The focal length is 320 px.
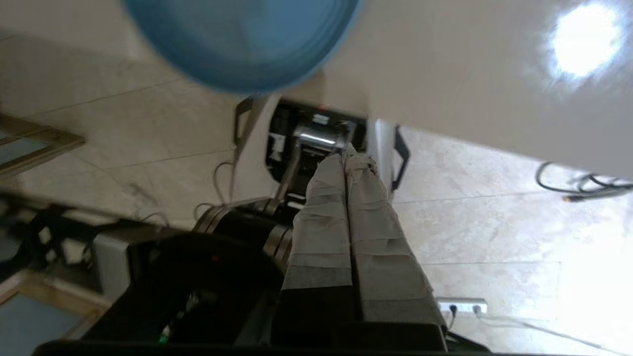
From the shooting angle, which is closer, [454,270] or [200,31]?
[200,31]

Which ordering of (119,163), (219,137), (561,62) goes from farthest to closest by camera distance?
(119,163)
(219,137)
(561,62)

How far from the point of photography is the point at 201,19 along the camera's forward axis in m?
0.258

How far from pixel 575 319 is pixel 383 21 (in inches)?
70.19

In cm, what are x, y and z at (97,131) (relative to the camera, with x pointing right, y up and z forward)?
(-113.0, 24.1, 159.6)

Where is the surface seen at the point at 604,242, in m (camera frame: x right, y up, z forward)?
(1.086, -0.244, 1.199)

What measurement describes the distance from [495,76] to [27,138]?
6.484 ft

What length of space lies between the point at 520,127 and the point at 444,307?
59.56 inches

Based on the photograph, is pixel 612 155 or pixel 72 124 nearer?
pixel 612 155

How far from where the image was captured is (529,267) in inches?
52.99

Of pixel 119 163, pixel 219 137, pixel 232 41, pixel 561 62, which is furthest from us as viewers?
pixel 119 163

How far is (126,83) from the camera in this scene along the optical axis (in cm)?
137.7

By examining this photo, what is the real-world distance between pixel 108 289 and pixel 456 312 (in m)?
1.553

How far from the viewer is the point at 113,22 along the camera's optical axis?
0.276 m

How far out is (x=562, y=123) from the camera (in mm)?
231

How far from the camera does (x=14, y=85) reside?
1587mm

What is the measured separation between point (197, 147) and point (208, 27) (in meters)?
1.295

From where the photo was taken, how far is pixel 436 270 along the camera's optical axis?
1.478 m

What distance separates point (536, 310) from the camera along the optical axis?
1445 mm

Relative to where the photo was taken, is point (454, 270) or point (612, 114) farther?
point (454, 270)

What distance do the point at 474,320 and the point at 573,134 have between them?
5.386 feet

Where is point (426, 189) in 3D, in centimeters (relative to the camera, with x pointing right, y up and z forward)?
(43.4, -4.2, 128.6)

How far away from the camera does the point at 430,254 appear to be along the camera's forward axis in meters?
1.441
